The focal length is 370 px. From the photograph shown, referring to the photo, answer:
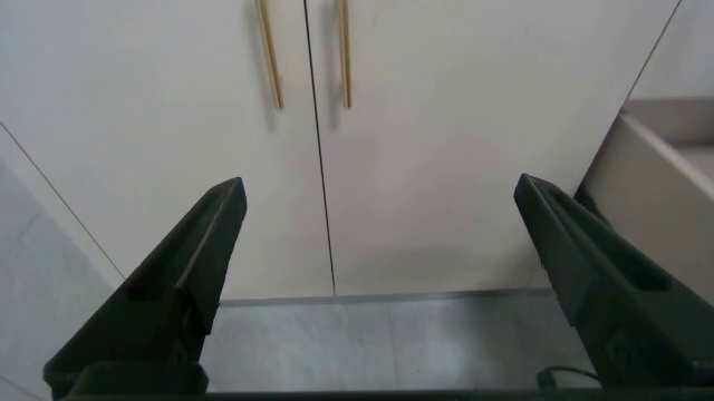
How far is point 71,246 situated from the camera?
580 mm

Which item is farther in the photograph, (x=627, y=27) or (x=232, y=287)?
(x=232, y=287)

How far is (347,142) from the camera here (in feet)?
1.518

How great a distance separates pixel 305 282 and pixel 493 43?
0.489 metres

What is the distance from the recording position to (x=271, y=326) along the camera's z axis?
769 mm

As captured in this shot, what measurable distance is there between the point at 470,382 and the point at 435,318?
13.9cm

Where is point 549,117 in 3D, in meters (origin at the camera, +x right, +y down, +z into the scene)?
(0.240, -0.108, 0.448)

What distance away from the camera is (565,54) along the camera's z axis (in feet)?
1.290

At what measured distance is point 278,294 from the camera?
0.699 metres

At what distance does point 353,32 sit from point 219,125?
0.640 ft

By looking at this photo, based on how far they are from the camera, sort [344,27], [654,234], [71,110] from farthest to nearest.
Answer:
[654,234], [71,110], [344,27]

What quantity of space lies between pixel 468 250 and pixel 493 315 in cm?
25.7

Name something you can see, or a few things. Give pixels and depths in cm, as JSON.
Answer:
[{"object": "cabinet doors", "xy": [324, 133], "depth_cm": 45.2}]

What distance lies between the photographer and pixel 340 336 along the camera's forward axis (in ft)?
2.478

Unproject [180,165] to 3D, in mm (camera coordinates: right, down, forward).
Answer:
(-233, -52, 483)

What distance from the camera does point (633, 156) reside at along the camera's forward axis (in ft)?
1.639

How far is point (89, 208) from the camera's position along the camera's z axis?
1.752ft

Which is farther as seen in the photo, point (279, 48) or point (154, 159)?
point (154, 159)
